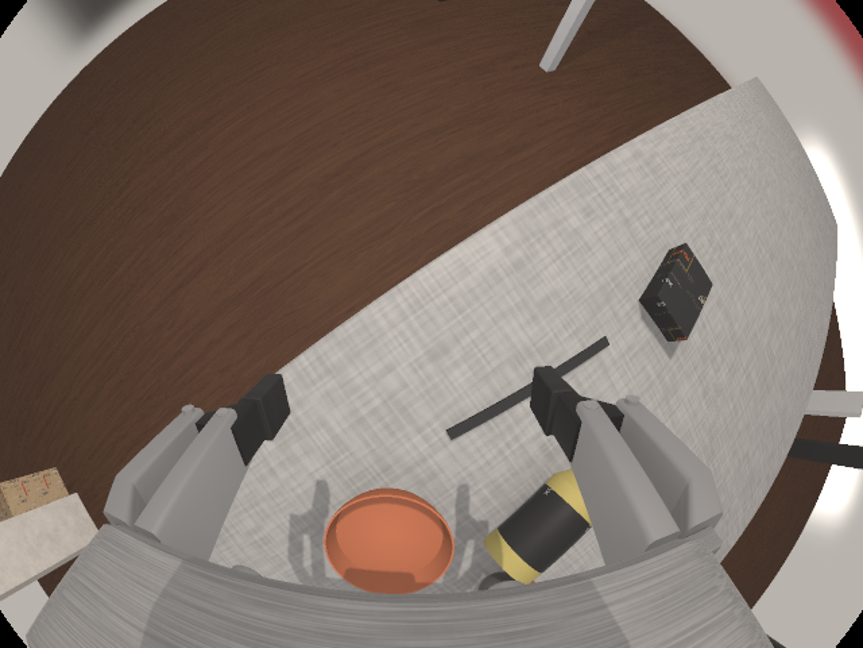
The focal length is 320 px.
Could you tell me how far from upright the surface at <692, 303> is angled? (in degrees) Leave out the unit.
90

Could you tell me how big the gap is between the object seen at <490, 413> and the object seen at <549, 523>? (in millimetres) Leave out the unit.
66

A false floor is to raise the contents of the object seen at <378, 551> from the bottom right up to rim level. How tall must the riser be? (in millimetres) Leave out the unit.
21

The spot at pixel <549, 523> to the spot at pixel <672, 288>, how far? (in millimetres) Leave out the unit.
228

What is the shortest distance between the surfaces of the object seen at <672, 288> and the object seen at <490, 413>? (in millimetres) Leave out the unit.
56

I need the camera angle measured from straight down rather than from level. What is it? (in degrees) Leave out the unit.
8

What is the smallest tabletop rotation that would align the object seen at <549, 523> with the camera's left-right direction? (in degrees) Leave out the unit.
43

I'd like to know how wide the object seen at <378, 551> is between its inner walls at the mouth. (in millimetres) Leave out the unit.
94

